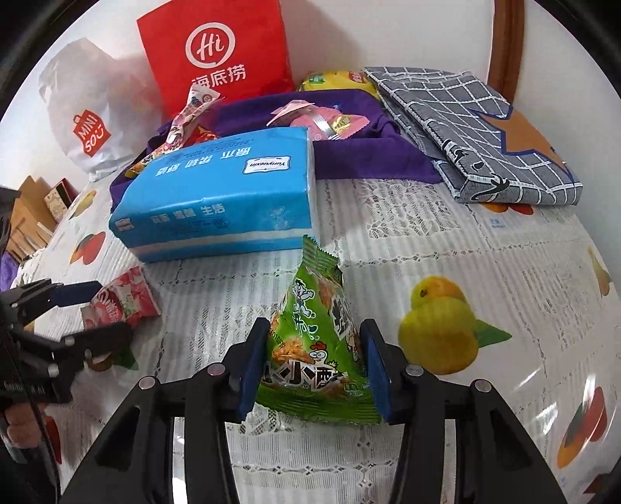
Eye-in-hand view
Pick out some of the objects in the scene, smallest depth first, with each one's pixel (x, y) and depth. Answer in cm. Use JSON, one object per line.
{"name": "blue tissue pack", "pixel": [254, 191], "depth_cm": 11.9}
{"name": "red white snack package", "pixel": [128, 297], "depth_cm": 13.5}
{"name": "purple cloth", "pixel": [378, 150], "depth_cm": 18.4}
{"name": "gray checkered folded cloth", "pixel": [483, 148], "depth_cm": 18.8}
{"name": "yellow snack bag", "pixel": [337, 79], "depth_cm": 31.1}

